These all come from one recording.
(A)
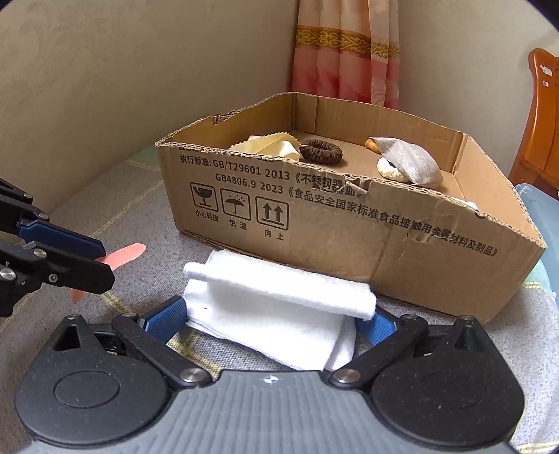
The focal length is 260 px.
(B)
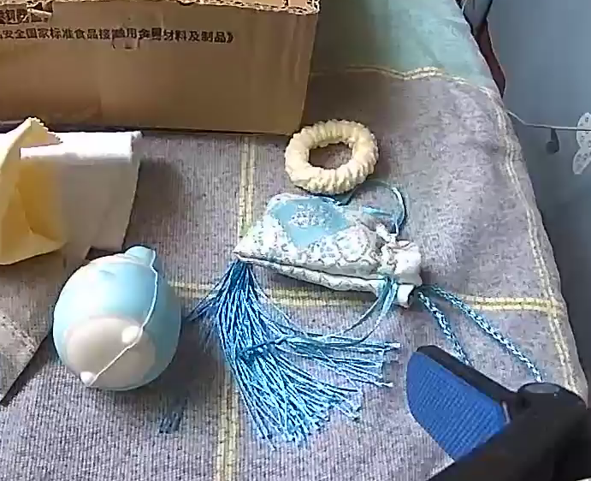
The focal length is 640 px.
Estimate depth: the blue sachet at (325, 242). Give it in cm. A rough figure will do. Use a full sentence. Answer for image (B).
The camera sees the blue sachet at (325, 242) at a depth of 26 centimeters.
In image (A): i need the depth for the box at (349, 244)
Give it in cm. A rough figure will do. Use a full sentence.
The box at (349, 244) is at a depth of 14 centimeters.
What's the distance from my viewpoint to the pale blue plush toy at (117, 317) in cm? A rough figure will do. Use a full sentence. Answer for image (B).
Looking through the camera, the pale blue plush toy at (117, 317) is about 20 centimeters away.
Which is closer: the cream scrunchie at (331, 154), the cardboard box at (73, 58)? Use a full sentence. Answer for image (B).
Measured from the camera, the closer of the cream scrunchie at (331, 154) and the cardboard box at (73, 58) is the cardboard box.
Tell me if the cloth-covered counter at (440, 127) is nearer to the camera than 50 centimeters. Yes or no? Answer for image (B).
Yes
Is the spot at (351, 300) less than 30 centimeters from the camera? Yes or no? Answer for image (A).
Yes
